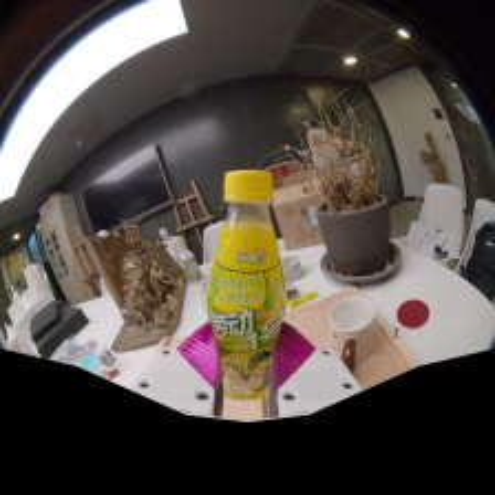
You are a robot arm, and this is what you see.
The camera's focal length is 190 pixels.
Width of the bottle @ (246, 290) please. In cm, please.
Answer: 4.0 centimetres
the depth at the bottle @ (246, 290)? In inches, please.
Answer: 3.8 inches
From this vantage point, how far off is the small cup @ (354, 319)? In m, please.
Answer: 0.312 metres
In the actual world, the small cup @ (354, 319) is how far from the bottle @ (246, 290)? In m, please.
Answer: 0.320 metres
